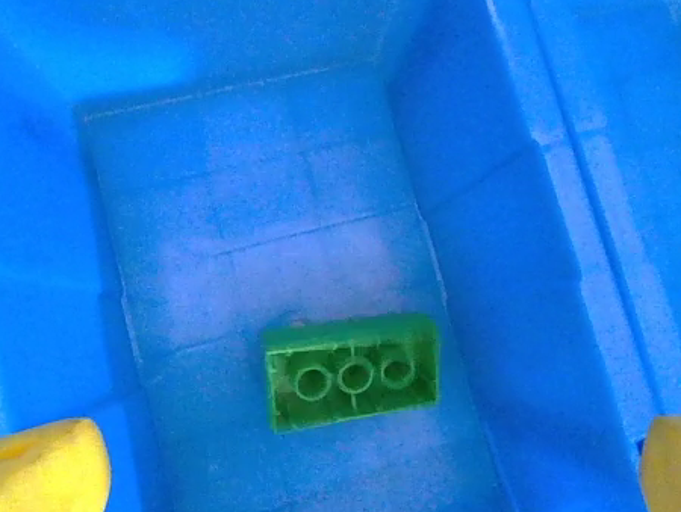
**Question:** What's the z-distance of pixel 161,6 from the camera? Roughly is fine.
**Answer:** Around 18 cm

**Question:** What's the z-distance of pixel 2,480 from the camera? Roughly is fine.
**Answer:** Around 7 cm

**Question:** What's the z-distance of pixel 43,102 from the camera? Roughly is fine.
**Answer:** Around 19 cm

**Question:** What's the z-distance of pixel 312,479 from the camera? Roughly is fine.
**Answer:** Around 24 cm

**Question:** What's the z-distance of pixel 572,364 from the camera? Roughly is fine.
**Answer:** Around 16 cm

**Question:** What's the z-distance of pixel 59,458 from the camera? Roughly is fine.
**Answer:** Around 8 cm

